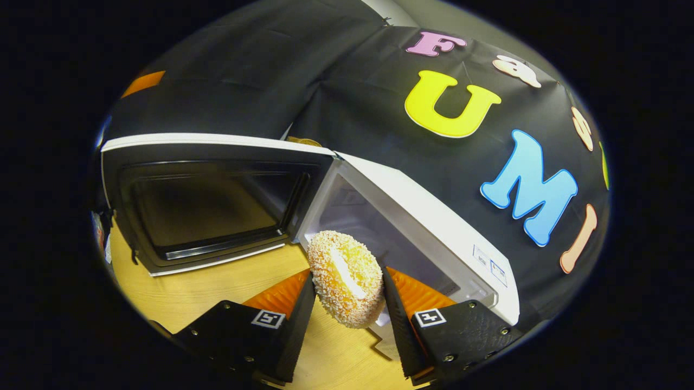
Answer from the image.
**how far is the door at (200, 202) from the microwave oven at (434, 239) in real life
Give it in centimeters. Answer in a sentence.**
It's about 26.8 cm.

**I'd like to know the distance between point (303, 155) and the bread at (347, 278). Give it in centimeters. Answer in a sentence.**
It's about 18.5 cm.

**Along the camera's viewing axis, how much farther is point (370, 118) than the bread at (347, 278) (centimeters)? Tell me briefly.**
Approximately 53.8 cm.

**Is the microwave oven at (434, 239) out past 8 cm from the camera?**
Yes

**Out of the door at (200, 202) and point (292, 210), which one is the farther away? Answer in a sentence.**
Point (292, 210) is deeper.

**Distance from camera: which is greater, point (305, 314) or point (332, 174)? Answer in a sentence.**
Point (332, 174) is the more distant one.

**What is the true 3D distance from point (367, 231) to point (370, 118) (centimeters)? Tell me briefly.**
roughly 52.5 cm

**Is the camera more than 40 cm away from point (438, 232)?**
No

